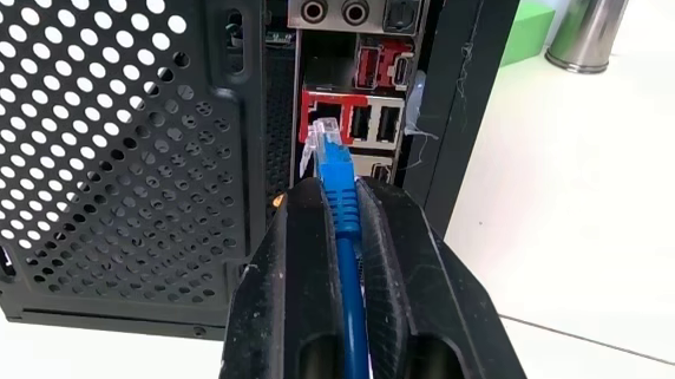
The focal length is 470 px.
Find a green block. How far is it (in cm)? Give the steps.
Position in the image: (528, 28)
Edge pixels: (520, 60), (539, 3)
Size in the image = √((539 − 520)² + (60 − 3)²) = 60 px
Real size ≈ 5.8 cm
Distance = focal length × real size ÷ size in the image = 470 × 5.8 ÷ 60 = 45.4 cm
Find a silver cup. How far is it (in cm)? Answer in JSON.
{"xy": [590, 21], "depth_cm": 43.6}
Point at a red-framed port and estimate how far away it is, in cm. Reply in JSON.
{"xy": [316, 109], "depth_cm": 14.3}
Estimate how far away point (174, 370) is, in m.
0.208
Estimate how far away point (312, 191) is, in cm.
8.5
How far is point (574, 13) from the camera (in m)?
0.445
